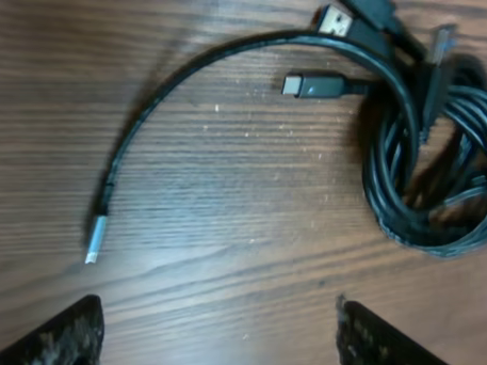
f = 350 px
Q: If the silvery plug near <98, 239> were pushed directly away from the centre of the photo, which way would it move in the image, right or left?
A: left
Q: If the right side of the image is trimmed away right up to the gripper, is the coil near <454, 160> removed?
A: yes
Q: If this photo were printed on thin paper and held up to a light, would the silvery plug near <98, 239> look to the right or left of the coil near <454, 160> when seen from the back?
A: right
